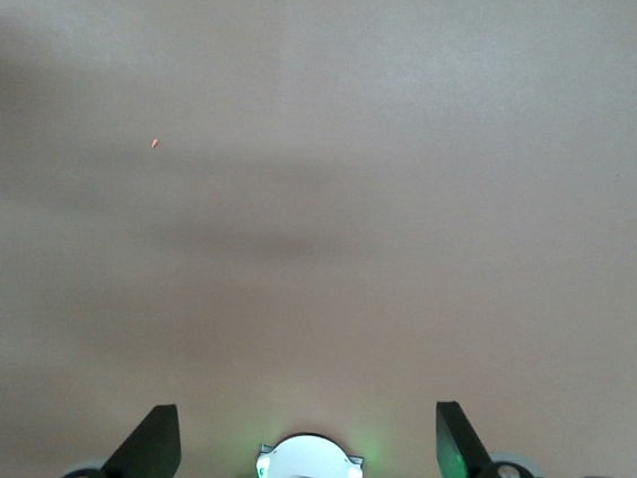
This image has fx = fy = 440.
Which one is closer up, the point at [581, 357] or the point at [481, 60]? The point at [481, 60].
Which one is closer up, the point at [101, 345] or the point at [376, 59]? The point at [376, 59].
Which one is closer up, the point at [443, 129] or the point at [418, 431]? The point at [443, 129].
Give me the range from the camera to the point at [611, 333]. 660 millimetres.
In the actual world, the point at [611, 333] is how far from the point at [443, 129]? 422 millimetres.
Now find how far the point at [418, 431] is from the point at [376, 59]. 611 millimetres.
how far apart the point at [101, 345] and the point at [481, 60] 752 millimetres.
